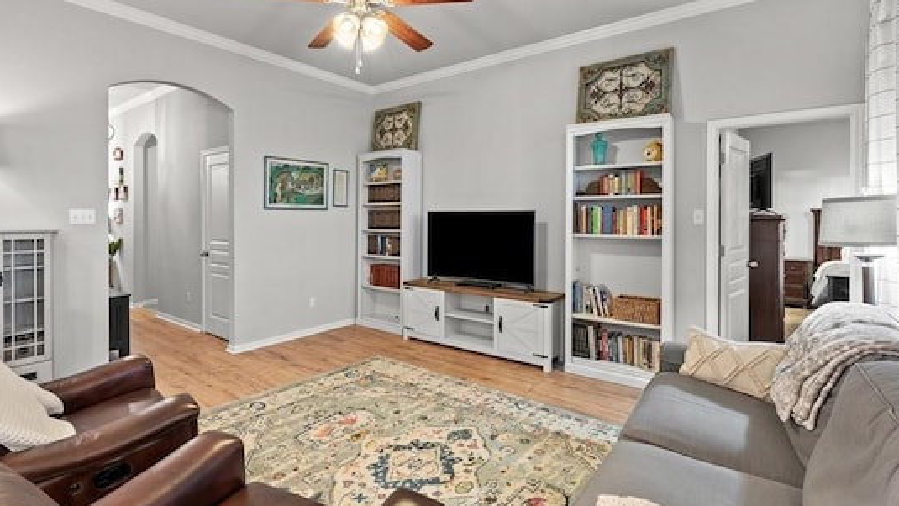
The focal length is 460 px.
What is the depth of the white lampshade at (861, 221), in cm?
218.2
